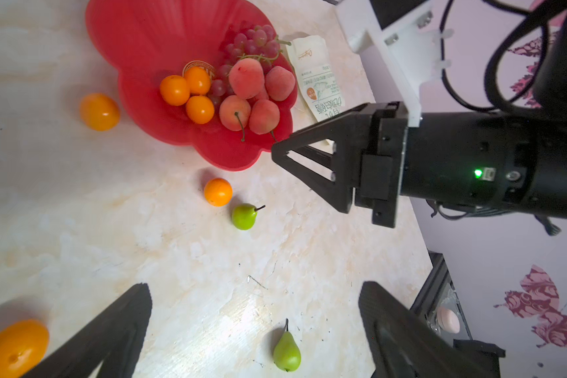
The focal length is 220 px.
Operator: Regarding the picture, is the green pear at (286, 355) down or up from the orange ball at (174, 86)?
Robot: Down.
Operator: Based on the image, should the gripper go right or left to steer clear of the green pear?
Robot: Left.
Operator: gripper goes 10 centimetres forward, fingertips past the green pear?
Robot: Yep.
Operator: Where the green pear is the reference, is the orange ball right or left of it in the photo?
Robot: Left.
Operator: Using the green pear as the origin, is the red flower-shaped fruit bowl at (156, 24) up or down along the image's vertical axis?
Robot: Up.
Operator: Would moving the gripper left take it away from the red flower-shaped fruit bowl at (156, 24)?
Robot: Nope.
